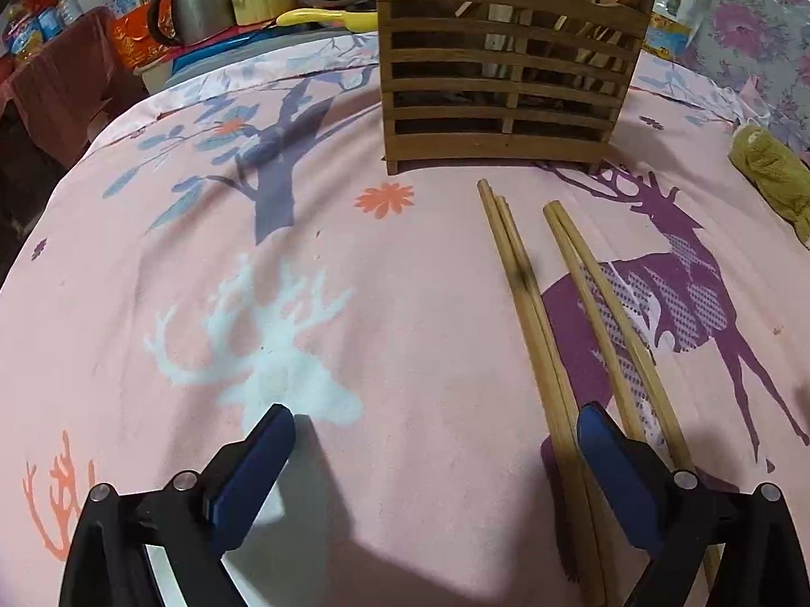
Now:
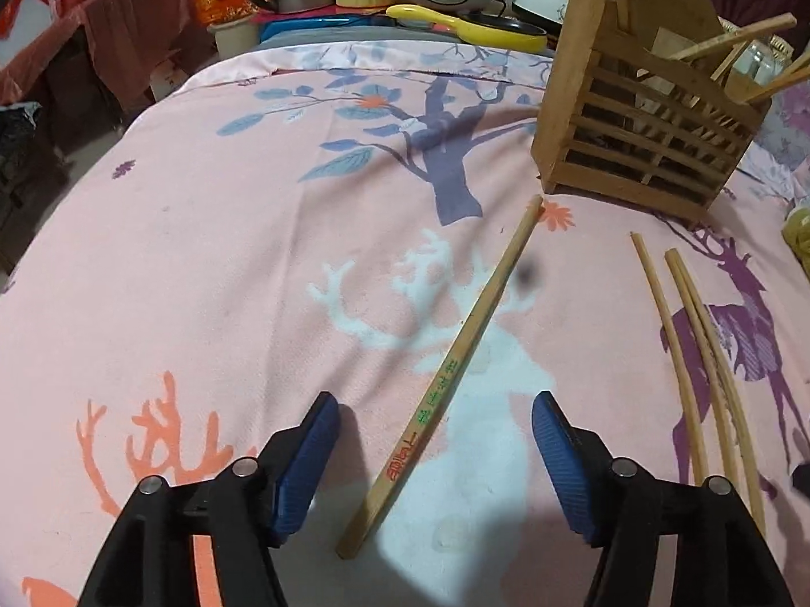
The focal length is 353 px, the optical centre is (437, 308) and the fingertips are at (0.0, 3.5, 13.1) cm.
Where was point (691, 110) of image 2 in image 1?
[547, 31]
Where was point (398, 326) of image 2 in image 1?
[198, 361]
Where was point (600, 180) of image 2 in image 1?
[449, 143]
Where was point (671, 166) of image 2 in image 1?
[537, 103]
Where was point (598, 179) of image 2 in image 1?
[445, 142]
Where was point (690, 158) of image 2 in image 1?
[562, 88]
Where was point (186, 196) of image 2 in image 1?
[75, 267]
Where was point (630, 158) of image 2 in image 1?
[478, 108]
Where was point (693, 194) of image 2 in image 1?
[580, 130]
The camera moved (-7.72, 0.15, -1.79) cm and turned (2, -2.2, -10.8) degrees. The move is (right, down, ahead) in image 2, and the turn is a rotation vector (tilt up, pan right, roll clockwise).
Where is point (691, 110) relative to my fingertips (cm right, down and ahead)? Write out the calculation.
Same point in image 1: (547, 31)
Lens distortion: too large to triangulate
Estimated depth: about 14.9 cm
Right of the camera: about 15.8 cm
Down from the camera: about -12.4 cm
From the fingertips = (right, down, depth) - fingertips = (15.8, -12.4, 14.9) - (0.0, 3.5, 13.1) = (15.8, -15.9, 1.8) cm
Between the fingers? no
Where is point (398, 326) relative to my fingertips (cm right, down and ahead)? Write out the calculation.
Same point in image 1: (198, 361)
Lens distortion: too large to triangulate
Estimated depth: about 14.1 cm
Right of the camera = (x - centre x) * depth / focal length = (398 - 437) * 14.1 / 353 = -1.6 cm
Down from the camera = (y - centre y) * depth / focal length = (326 - 308) * 14.1 / 353 = 0.7 cm
From the fingertips = (right, down, depth) - fingertips = (-1.6, 0.7, 14.1) - (0.0, 3.5, 13.1) = (-1.6, -2.8, 1.0) cm
Between the fingers? no
